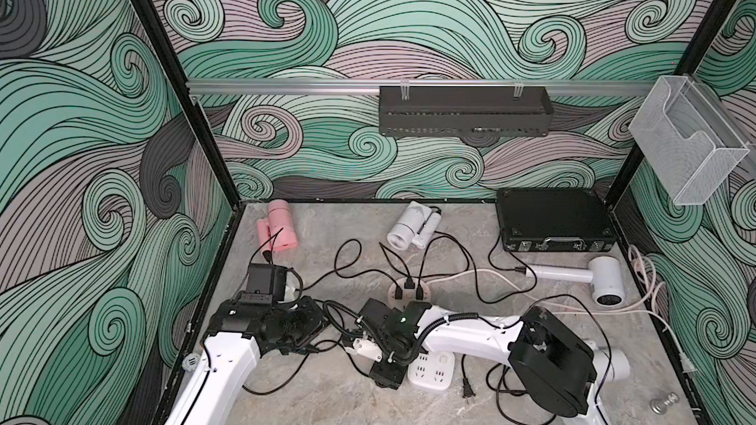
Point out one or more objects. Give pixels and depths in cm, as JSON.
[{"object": "black corner frame post", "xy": [623, 184], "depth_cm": 119.2}, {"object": "black left corner post", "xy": [197, 114], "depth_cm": 101.5}]
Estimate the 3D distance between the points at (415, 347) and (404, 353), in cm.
3.7
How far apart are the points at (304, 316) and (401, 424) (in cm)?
32.0
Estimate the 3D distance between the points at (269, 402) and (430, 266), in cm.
51.0
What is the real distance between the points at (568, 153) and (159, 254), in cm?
110.4
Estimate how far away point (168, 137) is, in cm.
94.1
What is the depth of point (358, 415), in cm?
83.3
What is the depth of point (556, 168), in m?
1.19
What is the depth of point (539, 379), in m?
0.49
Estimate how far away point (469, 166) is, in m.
1.19
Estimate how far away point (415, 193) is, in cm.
126.4
